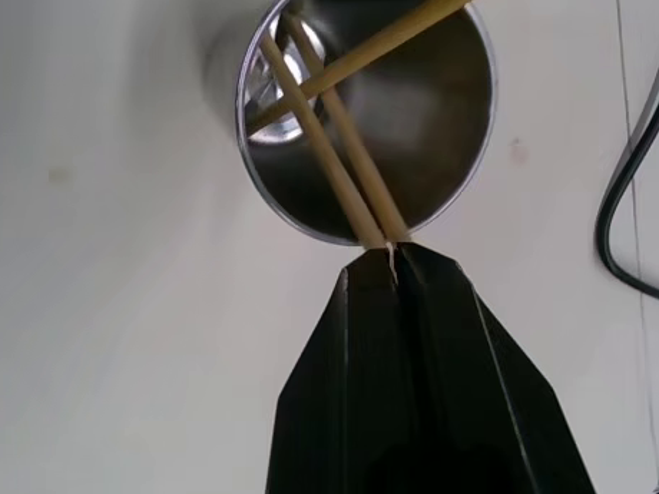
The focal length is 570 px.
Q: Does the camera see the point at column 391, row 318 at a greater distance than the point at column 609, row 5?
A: no
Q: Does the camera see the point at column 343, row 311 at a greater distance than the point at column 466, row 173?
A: no
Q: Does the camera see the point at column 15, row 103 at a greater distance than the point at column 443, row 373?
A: yes
